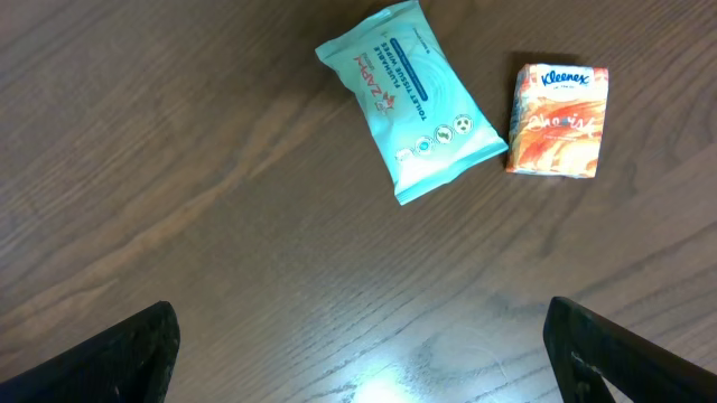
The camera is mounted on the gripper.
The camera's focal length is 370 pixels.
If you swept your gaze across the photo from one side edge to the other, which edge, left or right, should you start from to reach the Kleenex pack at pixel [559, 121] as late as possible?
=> left
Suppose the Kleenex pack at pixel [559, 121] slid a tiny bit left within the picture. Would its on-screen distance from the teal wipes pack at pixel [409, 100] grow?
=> no
